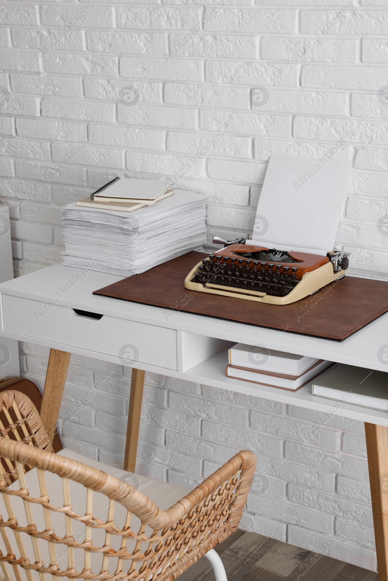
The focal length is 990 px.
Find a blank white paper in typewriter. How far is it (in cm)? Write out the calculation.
Position in the image: (300, 204)
Opposite edges: (276, 247), (330, 159)
Span in pixels = √((330 - 276)² + (247 - 159)²) = 103 px
Physical span ≈ 23.8 cm
Depth = focal length · physical span / span in pixels = 990 · 23.8 / 103 = 228.8 cm
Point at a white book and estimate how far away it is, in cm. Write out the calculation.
Position in the image: (277, 376)
Opposite edges: (227, 376), (332, 363)
Span in pixels = √((332 - 227)² + (376 - 363)²) = 106 px
Physical span ≈ 20.9 cm
Depth = focal length · physical span / span in pixels = 990 · 20.9 / 106 = 195.2 cm
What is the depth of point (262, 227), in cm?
235.0
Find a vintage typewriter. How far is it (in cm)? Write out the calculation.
Position in the image: (264, 272)
Opposite edges: (188, 275), (345, 270)
Span in pixels = √((345 - 188)² + (275 - 270)²) = 157 px
Physical span ≈ 33.5 cm
Depth = focal length · physical span / span in pixels = 990 · 33.5 / 157 = 211.2 cm
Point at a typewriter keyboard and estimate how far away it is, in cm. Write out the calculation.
Position in the image: (248, 274)
Opposite edges: (198, 269), (298, 281)
Span in pixels = √((298 - 198)² + (281 - 269)²) = 101 px
Physical span ≈ 21.3 cm
Depth = focal length · physical span / span in pixels = 990 · 21.3 / 101 = 208.8 cm
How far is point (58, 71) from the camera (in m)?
2.640
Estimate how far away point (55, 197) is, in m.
2.750
